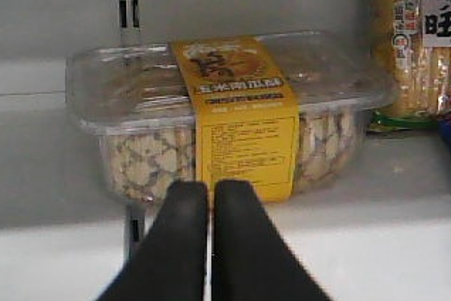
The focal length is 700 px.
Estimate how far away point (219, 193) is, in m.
0.110
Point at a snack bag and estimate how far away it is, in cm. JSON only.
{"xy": [436, 33], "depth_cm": 62.5}
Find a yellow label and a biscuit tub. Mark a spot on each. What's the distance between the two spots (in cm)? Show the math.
Yellow label: pixel (241, 94), depth ~ 50.2 cm
Biscuit tub: pixel (136, 121), depth ~ 47.7 cm
Difference across the image ~ 7.5 cm
Depth difference = 50.2 - 47.7 = 2.5 cm
Straight-line distance = sqrt(difference across the image**2 + depth difference**2) = sqrt(7.5**2 + 2.5**2) = 7.9 cm
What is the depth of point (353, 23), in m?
0.698
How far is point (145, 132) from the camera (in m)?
0.486
